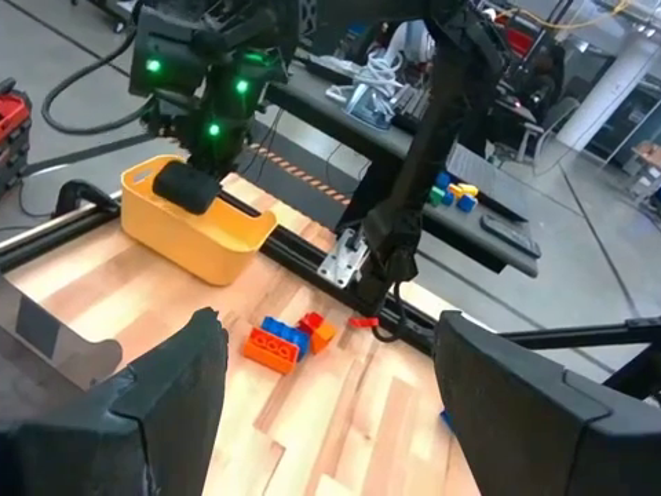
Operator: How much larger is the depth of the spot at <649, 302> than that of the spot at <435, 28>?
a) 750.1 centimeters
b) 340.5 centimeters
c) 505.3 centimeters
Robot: b)
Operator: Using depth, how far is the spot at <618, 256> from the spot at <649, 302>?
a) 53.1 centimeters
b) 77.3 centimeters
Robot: b)
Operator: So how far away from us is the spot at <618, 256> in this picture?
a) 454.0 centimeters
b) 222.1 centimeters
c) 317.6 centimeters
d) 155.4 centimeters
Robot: a)
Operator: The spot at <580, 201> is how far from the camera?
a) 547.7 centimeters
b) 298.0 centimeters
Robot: a)
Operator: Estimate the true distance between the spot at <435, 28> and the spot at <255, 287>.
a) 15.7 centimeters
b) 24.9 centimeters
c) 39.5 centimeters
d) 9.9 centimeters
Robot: c)
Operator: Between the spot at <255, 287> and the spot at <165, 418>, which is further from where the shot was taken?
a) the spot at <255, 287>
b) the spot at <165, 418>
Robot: a)
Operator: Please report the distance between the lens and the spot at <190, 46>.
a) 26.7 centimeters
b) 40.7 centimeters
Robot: b)
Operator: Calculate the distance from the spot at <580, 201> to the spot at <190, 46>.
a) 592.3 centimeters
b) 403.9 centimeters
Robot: a)
